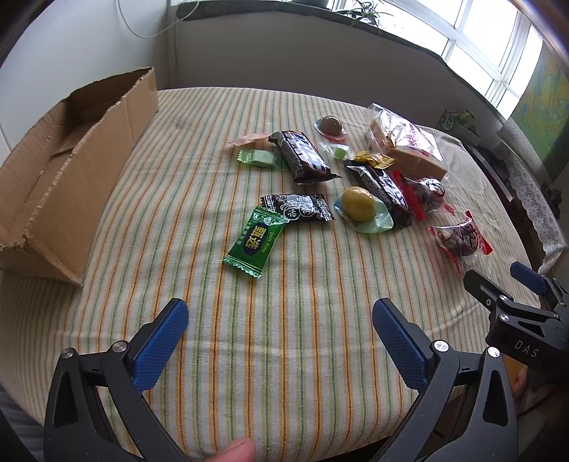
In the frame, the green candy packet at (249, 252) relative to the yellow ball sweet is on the left.
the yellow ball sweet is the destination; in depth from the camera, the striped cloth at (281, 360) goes farther
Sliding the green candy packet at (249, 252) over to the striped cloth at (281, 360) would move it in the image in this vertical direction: down.
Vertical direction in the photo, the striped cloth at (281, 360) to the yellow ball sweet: up.
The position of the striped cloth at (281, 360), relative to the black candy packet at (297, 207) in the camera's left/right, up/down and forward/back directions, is 1.1 centimetres left, 8.6 centimetres down and 4.6 centimetres back.
